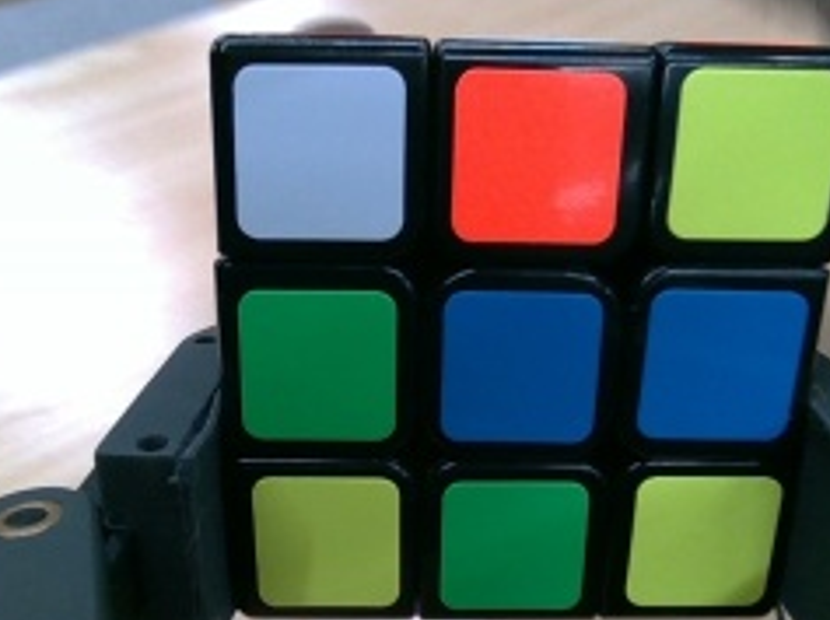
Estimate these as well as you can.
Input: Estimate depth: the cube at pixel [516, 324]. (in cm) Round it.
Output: 8 cm.
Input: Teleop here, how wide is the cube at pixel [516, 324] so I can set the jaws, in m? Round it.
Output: 0.06 m.
